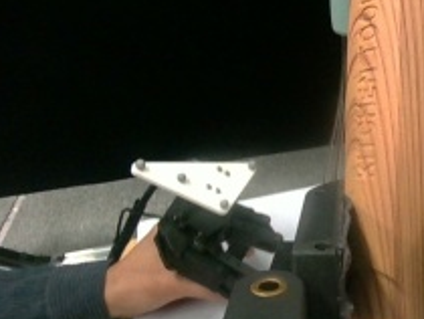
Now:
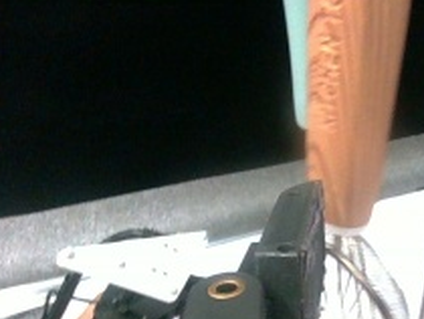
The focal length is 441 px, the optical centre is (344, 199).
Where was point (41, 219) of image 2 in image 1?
[109, 190]
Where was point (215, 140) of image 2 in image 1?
[267, 119]
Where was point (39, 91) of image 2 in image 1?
[112, 69]
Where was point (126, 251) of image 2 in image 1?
[186, 168]
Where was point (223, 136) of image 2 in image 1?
[275, 115]
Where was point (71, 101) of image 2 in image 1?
[140, 79]
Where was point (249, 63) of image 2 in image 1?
[302, 44]
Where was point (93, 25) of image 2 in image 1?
[162, 6]
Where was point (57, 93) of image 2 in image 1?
[128, 71]
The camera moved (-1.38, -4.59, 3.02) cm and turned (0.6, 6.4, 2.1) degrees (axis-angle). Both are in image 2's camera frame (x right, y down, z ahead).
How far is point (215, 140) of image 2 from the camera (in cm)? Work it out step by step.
In image 1: (267, 119)
Lens distortion: small
With the camera's turn undone = (267, 119) rotated by (-0.6, -6.4, -2.1) degrees = (212, 126)
Disparity in y = 126 - 140 = -14 px
Pixels from centre = 126 - 199 = -73 px
Depth = (focal length · move down - pixels from centre · move ahead) / disparity = (441 · (-4.59) - (-73) · 3.02) / (-14) = (-2024.19 - (-220.46)) / (-14) = -1803.73 / (-14) = 128.8 cm
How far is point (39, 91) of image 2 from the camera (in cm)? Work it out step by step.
In image 1: (112, 69)
Lens distortion: small
With the camera's turn undone = (112, 69) rotated by (-0.6, -6.4, -2.1) degrees = (41, 75)
Disparity in y = 75 - 91 = -16 px
Pixels from centre = 75 - 199 = -124 px
Depth = (focal length · move down - pixels from centre · move ahead) / disparity = (441 · (-4.59) - (-124) · 3.02) / (-16) = (-2024.19 - (-374.48)) / (-16) = -1649.71 / (-16) = 103.1 cm
